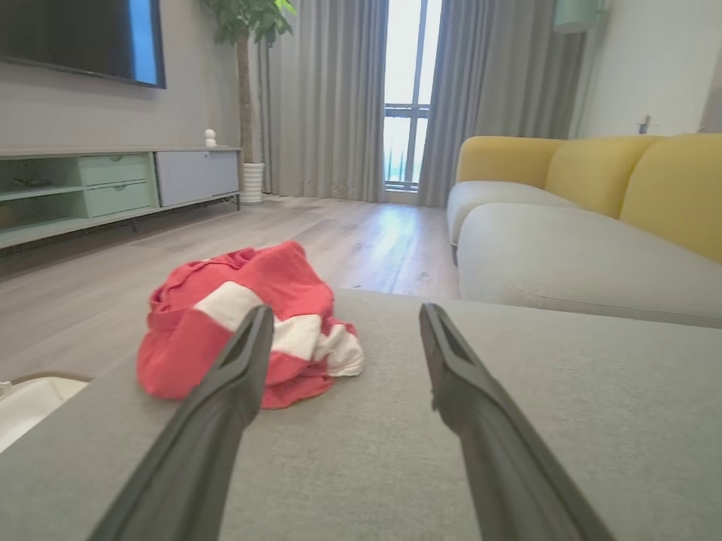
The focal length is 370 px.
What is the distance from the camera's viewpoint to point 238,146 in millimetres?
3483

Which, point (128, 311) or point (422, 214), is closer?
point (128, 311)

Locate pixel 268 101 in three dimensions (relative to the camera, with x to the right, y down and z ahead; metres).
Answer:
(-0.963, -1.758, 3.823)

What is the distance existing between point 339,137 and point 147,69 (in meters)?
1.910

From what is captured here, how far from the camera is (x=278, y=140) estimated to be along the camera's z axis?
391.5 cm

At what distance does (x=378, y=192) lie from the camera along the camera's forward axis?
3870 millimetres

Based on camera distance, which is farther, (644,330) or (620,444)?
(644,330)

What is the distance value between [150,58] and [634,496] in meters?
2.946

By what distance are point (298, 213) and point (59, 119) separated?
163.9 cm

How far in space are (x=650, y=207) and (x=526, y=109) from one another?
2.415 m

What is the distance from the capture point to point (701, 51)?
1.617 metres

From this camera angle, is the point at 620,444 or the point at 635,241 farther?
the point at 635,241

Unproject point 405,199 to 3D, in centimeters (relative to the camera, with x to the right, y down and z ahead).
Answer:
(46.2, -73.8, 388.5)

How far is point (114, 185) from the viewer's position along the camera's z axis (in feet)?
6.054

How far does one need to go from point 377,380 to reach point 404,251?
186.2 centimetres

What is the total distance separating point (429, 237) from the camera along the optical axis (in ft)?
8.223

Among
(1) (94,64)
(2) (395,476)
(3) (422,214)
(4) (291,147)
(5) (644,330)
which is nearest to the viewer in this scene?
(2) (395,476)

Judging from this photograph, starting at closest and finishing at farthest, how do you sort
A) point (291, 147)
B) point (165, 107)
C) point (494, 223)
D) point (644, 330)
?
point (644, 330)
point (494, 223)
point (165, 107)
point (291, 147)

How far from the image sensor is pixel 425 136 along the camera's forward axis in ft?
12.296

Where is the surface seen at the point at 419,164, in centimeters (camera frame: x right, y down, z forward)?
(59.3, -108.1, 384.0)

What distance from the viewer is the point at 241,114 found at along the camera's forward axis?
10.547 ft

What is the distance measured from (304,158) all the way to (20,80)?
8.287 feet

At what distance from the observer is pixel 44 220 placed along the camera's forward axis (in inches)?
65.06
